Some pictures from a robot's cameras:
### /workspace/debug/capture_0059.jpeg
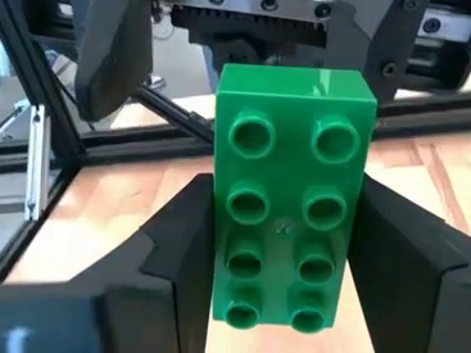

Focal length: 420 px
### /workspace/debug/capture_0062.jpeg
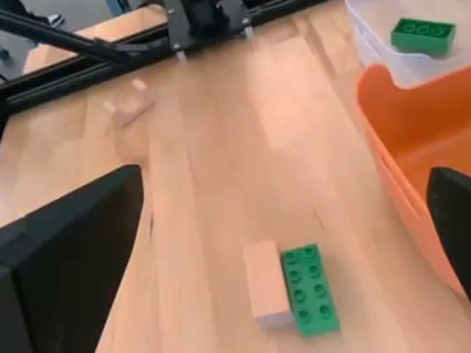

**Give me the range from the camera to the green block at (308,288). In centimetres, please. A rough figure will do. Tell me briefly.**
From the lens, the green block at (308,288) is about 33 cm away.

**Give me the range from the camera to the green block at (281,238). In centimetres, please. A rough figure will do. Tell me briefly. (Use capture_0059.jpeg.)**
The estimated depth of the green block at (281,238) from the camera is 9 cm.

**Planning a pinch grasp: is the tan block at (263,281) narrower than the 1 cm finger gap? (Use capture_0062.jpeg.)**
Nope.

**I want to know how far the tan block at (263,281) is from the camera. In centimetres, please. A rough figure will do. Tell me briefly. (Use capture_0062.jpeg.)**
The distance between the lens and the tan block at (263,281) is 33 cm.

